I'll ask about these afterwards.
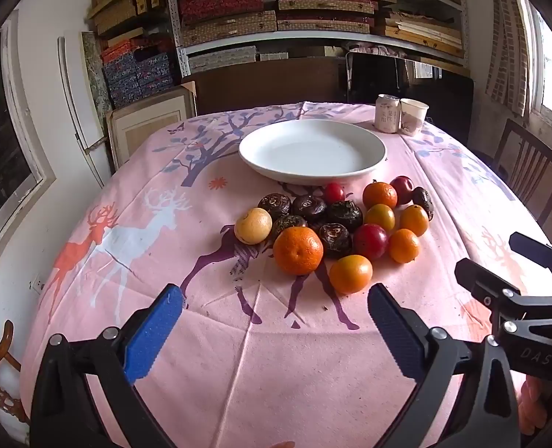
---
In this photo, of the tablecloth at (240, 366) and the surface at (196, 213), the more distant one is the surface at (196, 213).
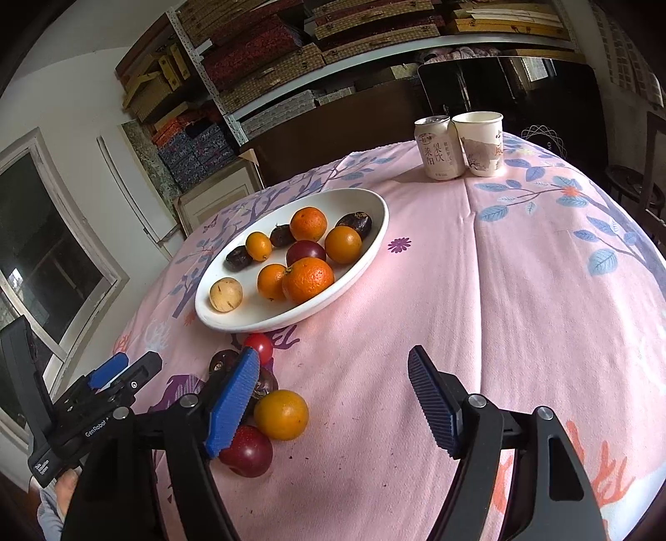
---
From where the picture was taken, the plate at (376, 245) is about 0.217 metres away.
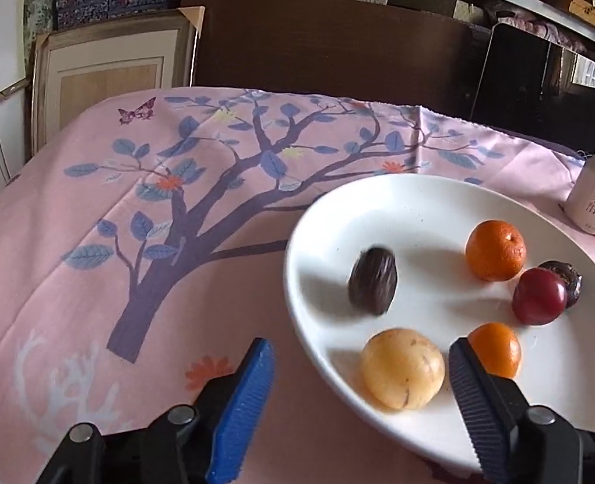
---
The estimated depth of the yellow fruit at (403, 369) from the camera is 0.150 metres.
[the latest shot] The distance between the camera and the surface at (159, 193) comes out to 0.306 metres.
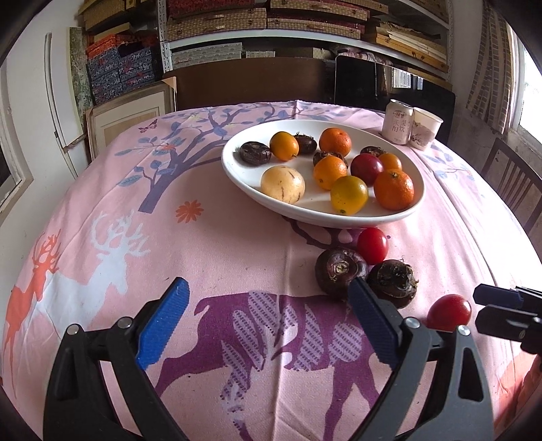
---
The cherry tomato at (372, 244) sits 0.154 metres from the camera.
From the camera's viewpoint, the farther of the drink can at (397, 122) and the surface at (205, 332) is the drink can at (397, 122).
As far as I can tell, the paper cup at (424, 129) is 0.310 metres from the camera.
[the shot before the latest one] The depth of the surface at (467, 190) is 0.297 metres.
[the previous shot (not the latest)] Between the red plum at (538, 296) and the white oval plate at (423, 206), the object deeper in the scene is the white oval plate.
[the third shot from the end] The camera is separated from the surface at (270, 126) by 1.076 metres.
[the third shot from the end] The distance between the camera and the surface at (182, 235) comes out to 1.440 metres.
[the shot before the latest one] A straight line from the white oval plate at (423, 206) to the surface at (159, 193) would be 0.234 metres long.
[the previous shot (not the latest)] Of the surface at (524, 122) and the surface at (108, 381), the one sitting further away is the surface at (524, 122).
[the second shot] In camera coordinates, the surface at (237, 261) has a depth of 0.335 metres.
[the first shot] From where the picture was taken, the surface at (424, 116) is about 0.409 metres away.
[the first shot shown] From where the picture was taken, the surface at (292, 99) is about 1.133 metres away.
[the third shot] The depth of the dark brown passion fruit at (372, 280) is 0.198 metres.
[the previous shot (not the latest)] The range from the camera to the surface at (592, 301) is 0.210 metres.
